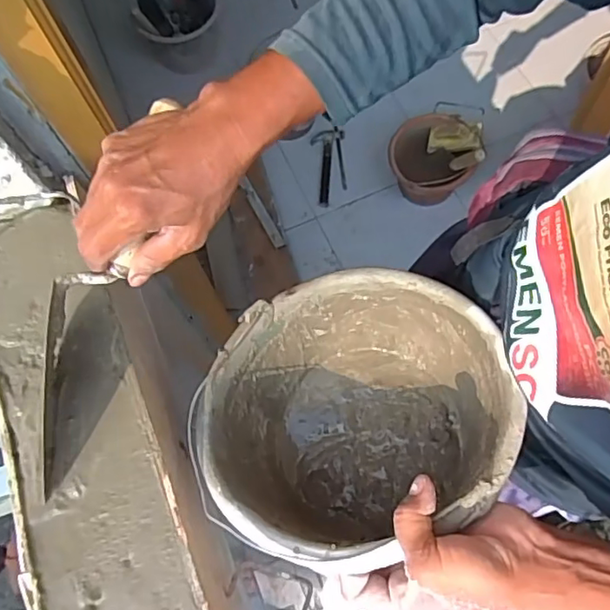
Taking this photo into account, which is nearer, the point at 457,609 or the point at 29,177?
the point at 457,609

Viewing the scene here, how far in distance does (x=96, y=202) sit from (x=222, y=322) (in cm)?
68.8

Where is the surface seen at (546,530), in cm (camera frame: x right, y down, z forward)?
(15.3, 14.3, 36.4)

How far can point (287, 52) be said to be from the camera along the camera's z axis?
0.39 m

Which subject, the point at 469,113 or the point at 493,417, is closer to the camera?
the point at 493,417

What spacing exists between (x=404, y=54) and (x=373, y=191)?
1315 mm

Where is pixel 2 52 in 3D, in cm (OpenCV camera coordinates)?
(-23.4, -19.5, 44.2)

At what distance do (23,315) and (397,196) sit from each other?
1360 millimetres

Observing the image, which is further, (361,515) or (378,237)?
(378,237)

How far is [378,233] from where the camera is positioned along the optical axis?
5.524 ft

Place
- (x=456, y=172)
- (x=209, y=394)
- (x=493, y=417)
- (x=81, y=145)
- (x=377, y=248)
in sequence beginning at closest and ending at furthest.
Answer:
(x=493, y=417), (x=209, y=394), (x=81, y=145), (x=456, y=172), (x=377, y=248)

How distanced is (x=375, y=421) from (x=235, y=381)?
0.472ft

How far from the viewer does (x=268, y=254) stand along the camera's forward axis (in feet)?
5.26

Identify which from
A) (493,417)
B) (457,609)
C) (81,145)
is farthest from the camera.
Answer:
(81,145)

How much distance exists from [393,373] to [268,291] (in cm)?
102.3

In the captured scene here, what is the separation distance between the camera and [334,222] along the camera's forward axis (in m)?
1.68

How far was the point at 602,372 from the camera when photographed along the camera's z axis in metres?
0.33

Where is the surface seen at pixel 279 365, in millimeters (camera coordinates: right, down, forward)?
(-25, 59, 559)

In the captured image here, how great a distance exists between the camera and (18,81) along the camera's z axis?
0.47 meters

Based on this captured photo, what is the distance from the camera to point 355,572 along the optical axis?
0.39 meters

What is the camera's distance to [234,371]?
1.701ft

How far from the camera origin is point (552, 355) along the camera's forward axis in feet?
1.27

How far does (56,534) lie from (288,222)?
4.292 feet
